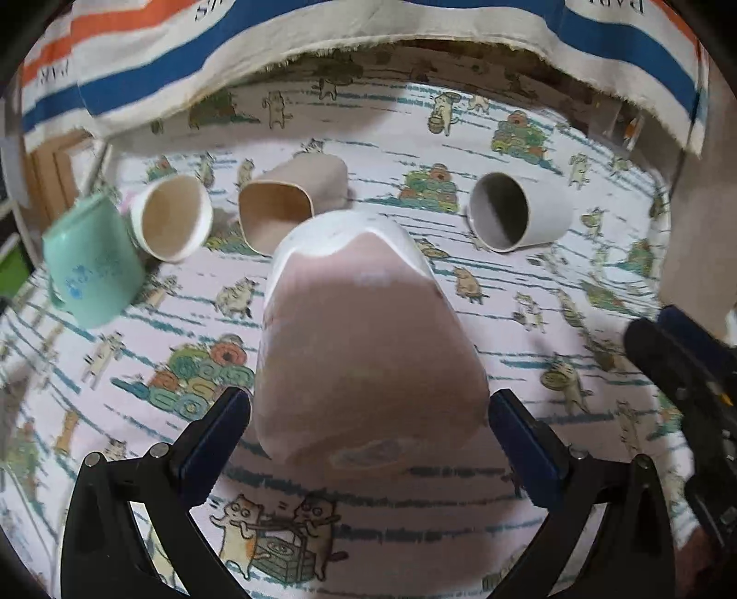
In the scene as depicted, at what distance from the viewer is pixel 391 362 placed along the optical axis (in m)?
0.085

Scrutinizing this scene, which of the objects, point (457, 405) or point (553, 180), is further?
point (553, 180)

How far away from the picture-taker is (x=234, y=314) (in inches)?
7.06

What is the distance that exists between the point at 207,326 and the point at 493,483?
0.195m

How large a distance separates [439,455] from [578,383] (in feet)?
0.390

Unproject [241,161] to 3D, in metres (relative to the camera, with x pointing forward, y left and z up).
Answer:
(0.307, 0.164, 0.191)

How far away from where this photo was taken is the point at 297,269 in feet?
0.331

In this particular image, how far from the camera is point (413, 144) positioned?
0.931ft

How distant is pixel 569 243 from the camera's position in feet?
1.017

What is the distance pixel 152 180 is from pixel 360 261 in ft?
1.399

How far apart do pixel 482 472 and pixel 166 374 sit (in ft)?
0.615

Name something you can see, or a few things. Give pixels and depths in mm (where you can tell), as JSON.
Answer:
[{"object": "grey cylindrical cup", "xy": [518, 214], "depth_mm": 290}, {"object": "small cream cup", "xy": [170, 223], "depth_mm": 207}, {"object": "mint green mug", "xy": [90, 265]}, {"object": "cat-print cloth-covered counter", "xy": [413, 529], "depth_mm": 96}, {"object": "beige square tumbler", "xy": [288, 208], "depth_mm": 263}]

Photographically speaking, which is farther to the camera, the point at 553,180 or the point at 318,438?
the point at 553,180

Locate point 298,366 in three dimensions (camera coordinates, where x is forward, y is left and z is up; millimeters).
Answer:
(86, 21, -18)

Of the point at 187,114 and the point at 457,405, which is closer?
the point at 457,405

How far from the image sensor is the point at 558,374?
0.158m

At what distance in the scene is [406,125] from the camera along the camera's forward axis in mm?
269

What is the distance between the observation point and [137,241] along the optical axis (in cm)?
17.8
